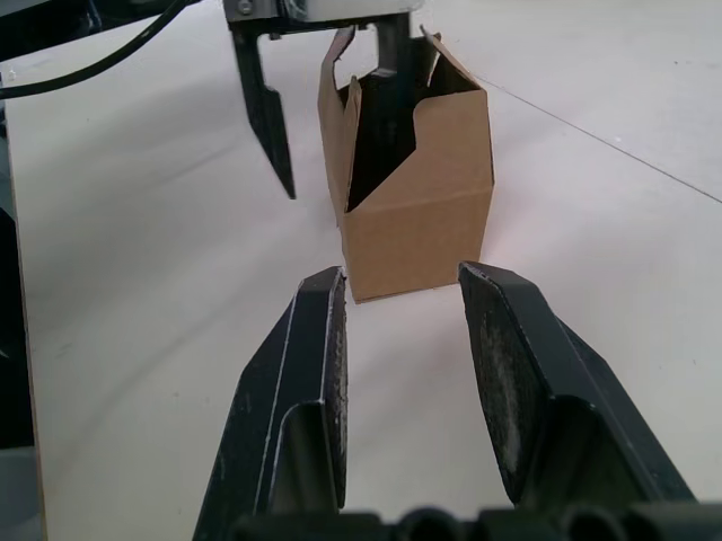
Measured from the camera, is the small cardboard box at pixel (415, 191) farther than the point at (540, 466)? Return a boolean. true
